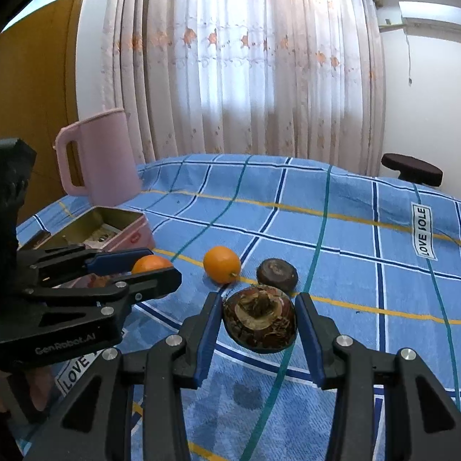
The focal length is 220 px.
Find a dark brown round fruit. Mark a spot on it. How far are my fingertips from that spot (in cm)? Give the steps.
Where the fingertips would meet: pixel (258, 301), depth ≈ 12.9 cm
Dark brown round fruit: pixel (277, 274), depth ≈ 19.8 cm
Forward = object depth - fingertip depth = 19.8 - 12.9 = 6.9 cm
Right of the fingertips ≈ 1.8 cm
Down from the fingertips ≈ -0.6 cm
Total distance = √(forward² + right² + down²) = √(6.9² + 1.8² + (-0.6)²) = 7.2 cm
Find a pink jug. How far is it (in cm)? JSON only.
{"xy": [99, 158], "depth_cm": 35.7}
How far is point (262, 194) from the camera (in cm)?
36.3
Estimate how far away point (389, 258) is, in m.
0.23
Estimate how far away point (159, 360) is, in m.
0.06
